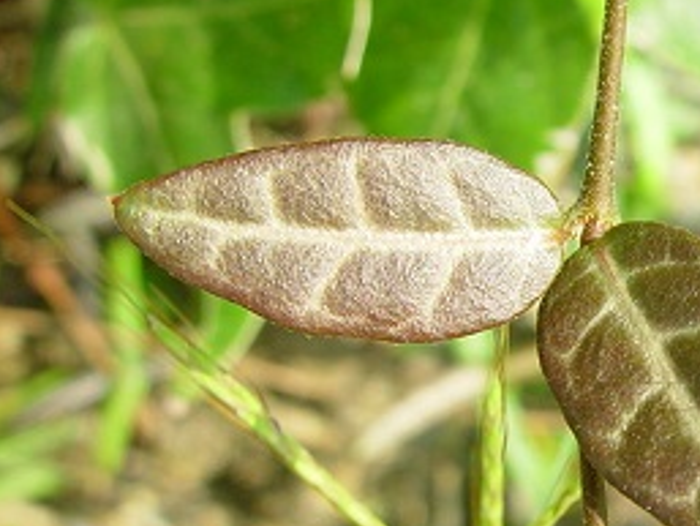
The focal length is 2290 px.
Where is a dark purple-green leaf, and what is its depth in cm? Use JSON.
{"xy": [355, 238], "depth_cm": 15.5}
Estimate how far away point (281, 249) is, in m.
0.15
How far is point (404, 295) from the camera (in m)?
0.16
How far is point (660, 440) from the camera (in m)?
0.15
